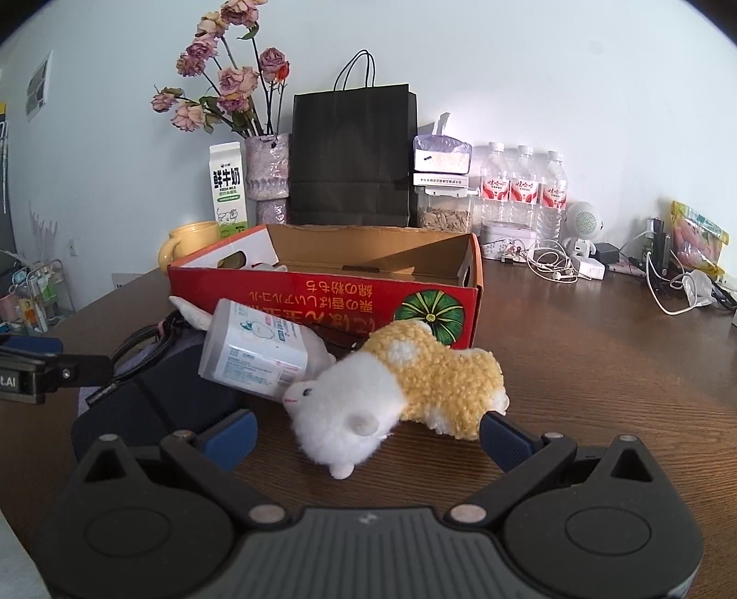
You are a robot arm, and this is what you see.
Question: What's the straight distance from the plush sheep at (395, 391) over to the red cardboard box at (322, 294)?
[A] 13.1 cm
[B] 23.1 cm
Answer: A

Question: In three-dimensional space, how far apart are the point at (166, 249) and the table at (599, 369)?
[A] 60.7 cm
[B] 14.6 cm
[C] 29.7 cm
Answer: A

Question: How far are the point at (533, 101) and the point at (599, 97) from each other?
[A] 8.4 cm
[B] 32.1 cm
[C] 16.4 cm
[D] 62.6 cm
Answer: C

Question: Find the distance between the point at (533, 101) and the camera.
[A] 27.1 cm
[B] 53.8 cm
Answer: B

Question: I want to know how far the point at (102, 285) is from the point at (456, 443).
[A] 100.7 cm
[B] 260.7 cm
[C] 162.0 cm
Answer: C

Question: Does the plush sheep at (395, 391) or the table at (599, 369) sit farther from the camera?
[A] the plush sheep
[B] the table
Answer: B

Question: What's the range from the camera to the point at (260, 113)?
[A] 64.5 cm
[B] 135.8 cm
Answer: A

Question: Depth check: which is nearer the camera, the red cardboard box at (322, 294) or the point at (102, 285)?
[A] the red cardboard box at (322, 294)
[B] the point at (102, 285)
Answer: A

